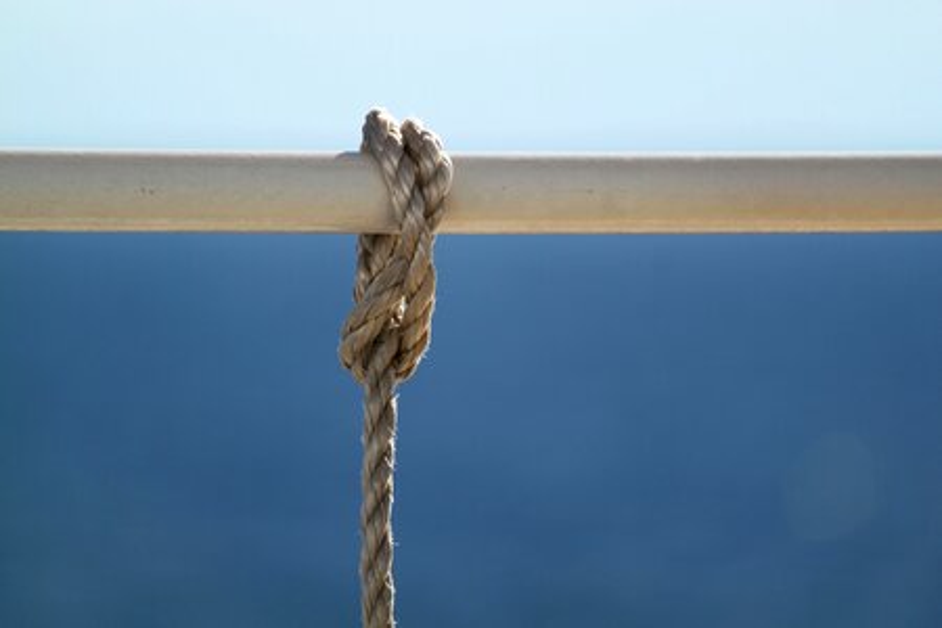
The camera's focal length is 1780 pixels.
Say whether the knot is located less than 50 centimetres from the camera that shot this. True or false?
False
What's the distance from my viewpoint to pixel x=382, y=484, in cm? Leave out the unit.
85.7
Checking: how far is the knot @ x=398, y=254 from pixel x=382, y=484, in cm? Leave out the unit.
11.2
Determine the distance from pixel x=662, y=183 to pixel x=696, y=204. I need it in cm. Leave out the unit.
2.0
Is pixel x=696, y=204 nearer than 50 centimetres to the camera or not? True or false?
False
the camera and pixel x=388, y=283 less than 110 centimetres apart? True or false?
True
